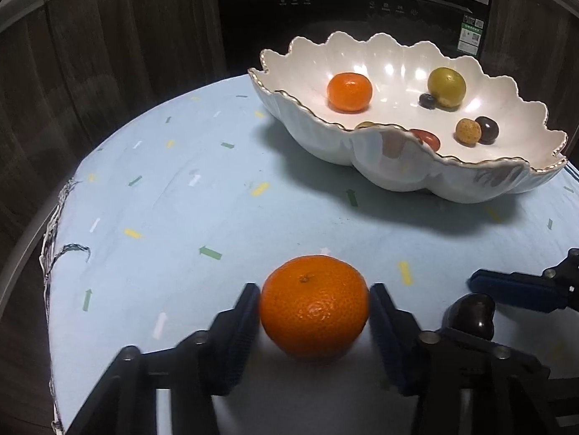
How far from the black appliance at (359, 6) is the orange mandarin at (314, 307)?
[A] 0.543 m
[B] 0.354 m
[A]
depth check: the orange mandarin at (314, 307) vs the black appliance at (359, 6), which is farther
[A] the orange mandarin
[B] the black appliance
[B]
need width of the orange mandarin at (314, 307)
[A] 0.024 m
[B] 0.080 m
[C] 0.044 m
[C]
